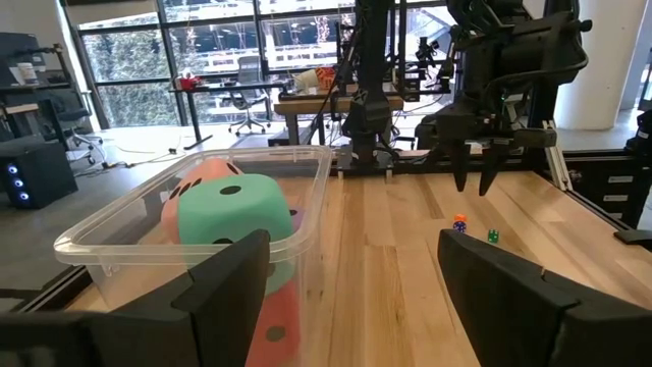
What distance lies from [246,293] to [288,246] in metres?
0.127

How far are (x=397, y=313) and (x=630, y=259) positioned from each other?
0.309 meters

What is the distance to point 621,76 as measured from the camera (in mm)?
3407

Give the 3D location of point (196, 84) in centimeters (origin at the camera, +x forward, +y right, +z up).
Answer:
(398.7, -160.4, 124.4)

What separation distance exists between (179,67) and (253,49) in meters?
1.015

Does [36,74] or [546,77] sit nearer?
[546,77]

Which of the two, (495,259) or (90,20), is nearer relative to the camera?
(495,259)

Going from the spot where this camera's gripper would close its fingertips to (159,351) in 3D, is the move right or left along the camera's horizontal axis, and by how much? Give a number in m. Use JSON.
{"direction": "left", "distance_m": 0.035}

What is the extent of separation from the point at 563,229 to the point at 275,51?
13.351 ft

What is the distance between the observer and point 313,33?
154.09 inches

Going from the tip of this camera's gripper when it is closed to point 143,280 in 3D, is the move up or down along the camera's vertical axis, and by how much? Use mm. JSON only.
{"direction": "down", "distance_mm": 48}

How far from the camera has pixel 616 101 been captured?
137.24 inches

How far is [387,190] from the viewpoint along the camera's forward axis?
65.9 centimetres

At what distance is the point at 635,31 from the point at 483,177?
4.283 meters

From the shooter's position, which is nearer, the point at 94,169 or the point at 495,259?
the point at 495,259

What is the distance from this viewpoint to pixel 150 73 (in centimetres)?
428.8

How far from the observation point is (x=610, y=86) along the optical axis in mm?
3453

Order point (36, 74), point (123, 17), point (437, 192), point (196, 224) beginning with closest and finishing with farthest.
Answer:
1. point (196, 224)
2. point (437, 192)
3. point (36, 74)
4. point (123, 17)

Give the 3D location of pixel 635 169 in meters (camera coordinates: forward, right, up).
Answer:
(0.680, 0.640, 0.035)

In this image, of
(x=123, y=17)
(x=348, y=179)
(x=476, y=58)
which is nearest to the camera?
(x=476, y=58)

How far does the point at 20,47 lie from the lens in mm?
3357

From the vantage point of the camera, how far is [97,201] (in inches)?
116.33

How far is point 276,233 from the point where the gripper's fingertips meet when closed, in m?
0.140

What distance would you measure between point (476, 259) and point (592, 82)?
14.850 ft

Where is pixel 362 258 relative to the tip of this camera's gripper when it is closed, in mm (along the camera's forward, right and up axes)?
(340, 36, -79)

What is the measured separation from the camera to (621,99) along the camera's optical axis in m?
3.501

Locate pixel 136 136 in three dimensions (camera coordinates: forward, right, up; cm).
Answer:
(450.7, -264.6, 69.4)
